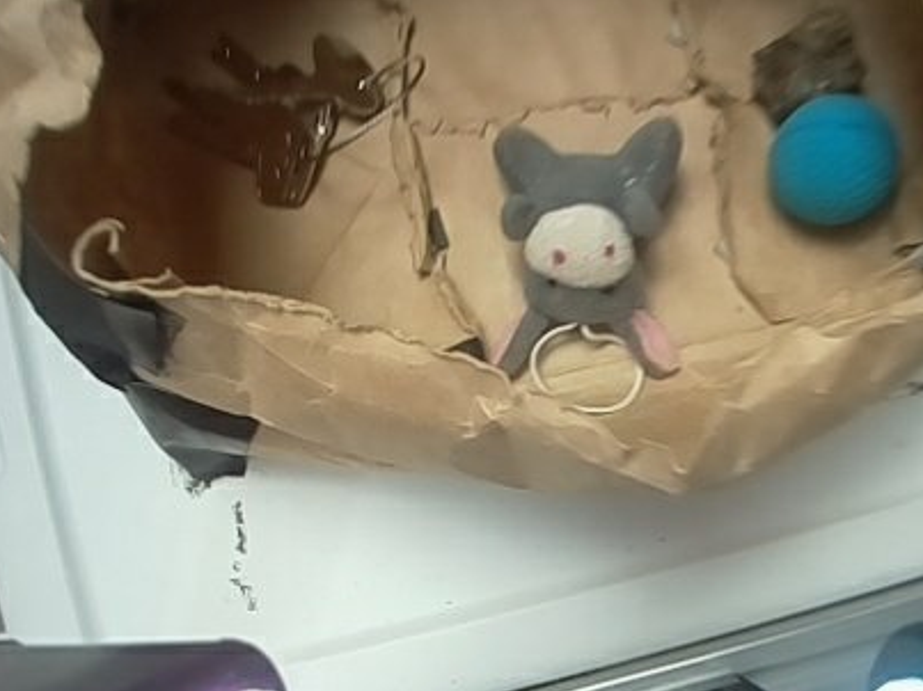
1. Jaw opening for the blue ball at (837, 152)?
about 3.8 cm
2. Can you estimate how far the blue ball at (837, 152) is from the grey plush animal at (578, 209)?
about 8.0 cm
